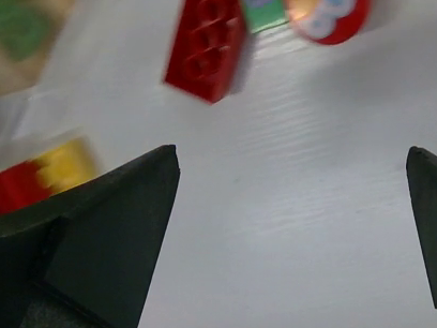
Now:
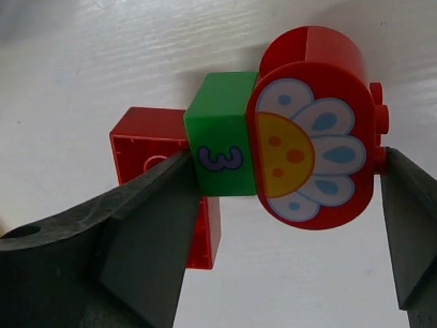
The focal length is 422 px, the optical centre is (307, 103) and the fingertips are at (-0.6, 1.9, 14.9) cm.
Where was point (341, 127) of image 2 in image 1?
out of view
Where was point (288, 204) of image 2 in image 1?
[311, 23]
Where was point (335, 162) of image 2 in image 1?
out of view
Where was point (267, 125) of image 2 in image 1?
out of view
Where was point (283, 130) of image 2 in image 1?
out of view
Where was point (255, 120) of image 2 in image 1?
out of view
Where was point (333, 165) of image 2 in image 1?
out of view
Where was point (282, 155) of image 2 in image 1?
out of view
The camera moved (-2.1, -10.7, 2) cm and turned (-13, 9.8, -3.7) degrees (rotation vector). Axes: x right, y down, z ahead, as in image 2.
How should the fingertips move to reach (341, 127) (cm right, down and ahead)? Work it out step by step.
In image 1: out of view, so can't triangulate
Depth ≈ 13.2 cm
Right of the camera = (x − centre x) × depth / focal length = (341 − 307) × 13.2 / 422 = 1.1 cm
Down from the camera = (y − centre y) × depth / focal length = (127 − 103) × 13.2 / 422 = 0.8 cm
Offset = (right, down, depth) − fingertips = (1.1, 0.8, 13.2) − (-0.6, 1.9, 14.9) = (1.7, -1.1, -1.7) cm
Is that point where the fingertips would close? no
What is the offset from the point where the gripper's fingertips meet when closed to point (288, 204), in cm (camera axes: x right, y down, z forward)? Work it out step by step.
In image 1: (311, 23)
Lens distortion: small
Without the rotation = (311, 23) rotated by (13, -9.8, 3.7) degrees = (244, -86)
Shift in y = -86 − 204 = -290 px
Pixels from centre = -86 − 103 = -189 px
Depth = (focal length × move down − pixels from centre × move ahead) / shift = (422 × (-10.7) − (-189) × 2) / (-290) = (-4515.4 − (-378)) / (-290) = -4137.4 / (-290) = 14.3 cm
Right of the camera = (x − centre x) × depth / focal length = (288 − 307) × 14.3 / 422 = -0.6 cm
Down from the camera = (y − centre y) × depth / focal length = (204 − 103) × 14.3 / 422 = 3.4 cm
Offset = (right, down, depth) − fingertips = (-0.6, 3.4, 14.3) − (-0.6, 1.9, 14.9) = (0.0, 1.5, -0.6) cm
Is that point where the fingertips would close? yes
